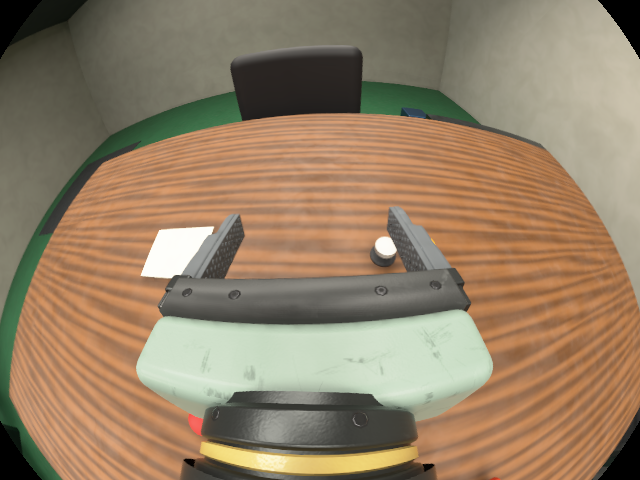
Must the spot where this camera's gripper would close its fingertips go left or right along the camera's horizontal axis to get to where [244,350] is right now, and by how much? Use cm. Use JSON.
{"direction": "left", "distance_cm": 1.6}

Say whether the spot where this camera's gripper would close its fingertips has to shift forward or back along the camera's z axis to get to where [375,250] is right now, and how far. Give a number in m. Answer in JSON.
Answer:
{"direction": "forward", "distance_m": 0.128}

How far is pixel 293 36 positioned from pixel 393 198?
464.7cm

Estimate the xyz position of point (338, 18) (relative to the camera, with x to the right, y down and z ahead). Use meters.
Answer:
(0.344, -4.122, 2.635)

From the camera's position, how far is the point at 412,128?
1.809ft

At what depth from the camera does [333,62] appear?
574 mm

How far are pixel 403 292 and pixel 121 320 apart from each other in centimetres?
41.8

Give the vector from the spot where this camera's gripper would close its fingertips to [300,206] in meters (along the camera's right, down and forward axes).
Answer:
(-0.029, -0.043, 0.208)

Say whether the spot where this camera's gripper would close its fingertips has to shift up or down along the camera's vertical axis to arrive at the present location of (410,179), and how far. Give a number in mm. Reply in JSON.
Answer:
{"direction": "up", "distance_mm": 107}

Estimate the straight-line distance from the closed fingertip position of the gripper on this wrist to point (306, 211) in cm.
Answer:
20.4

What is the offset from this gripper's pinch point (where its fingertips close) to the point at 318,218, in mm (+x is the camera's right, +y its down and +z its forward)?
(2, -20, 191)

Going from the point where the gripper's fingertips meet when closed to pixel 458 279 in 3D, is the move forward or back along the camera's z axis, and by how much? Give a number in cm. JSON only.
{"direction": "back", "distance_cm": 7.7}

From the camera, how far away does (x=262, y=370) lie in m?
0.048

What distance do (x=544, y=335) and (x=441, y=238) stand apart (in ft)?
0.847

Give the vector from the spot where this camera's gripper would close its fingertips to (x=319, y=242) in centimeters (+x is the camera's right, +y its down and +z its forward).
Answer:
(0.4, 1.8, 16.3)

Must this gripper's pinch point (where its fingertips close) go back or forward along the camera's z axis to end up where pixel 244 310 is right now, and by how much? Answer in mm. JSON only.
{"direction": "back", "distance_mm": 97}

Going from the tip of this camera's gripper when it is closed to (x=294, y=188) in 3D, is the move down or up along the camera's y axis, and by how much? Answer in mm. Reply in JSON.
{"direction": "up", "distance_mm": 81}

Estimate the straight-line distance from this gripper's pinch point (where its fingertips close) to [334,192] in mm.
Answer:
238

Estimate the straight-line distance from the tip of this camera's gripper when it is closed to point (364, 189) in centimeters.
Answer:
25.6

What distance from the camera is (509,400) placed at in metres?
0.160
